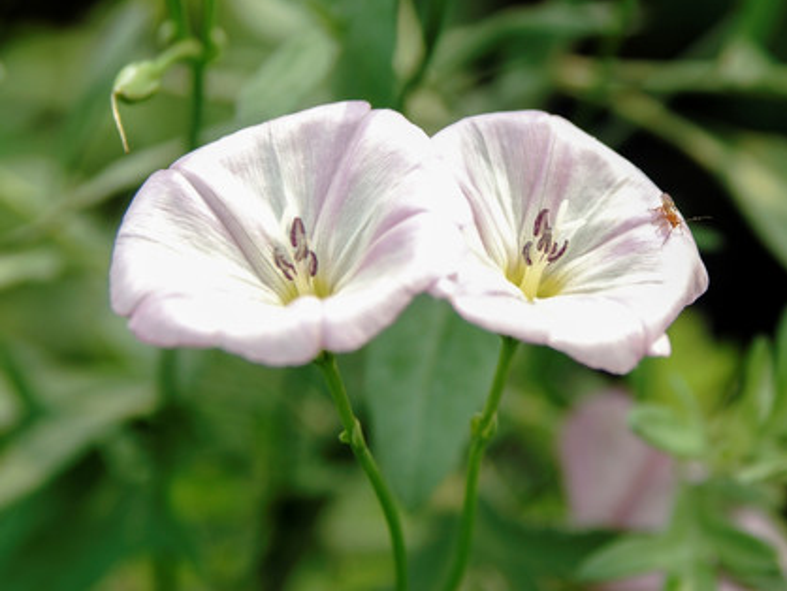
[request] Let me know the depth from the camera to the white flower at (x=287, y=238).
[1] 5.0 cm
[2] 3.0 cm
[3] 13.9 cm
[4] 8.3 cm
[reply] [3]
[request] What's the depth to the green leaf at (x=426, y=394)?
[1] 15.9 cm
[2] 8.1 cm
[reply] [1]
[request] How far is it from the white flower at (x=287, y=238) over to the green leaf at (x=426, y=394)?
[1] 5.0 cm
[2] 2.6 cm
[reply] [2]
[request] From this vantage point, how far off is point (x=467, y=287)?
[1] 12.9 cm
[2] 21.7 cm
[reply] [1]
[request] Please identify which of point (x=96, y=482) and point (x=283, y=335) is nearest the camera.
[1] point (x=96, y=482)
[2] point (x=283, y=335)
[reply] [2]
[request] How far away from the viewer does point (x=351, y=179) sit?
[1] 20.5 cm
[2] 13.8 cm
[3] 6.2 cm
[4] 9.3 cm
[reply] [2]
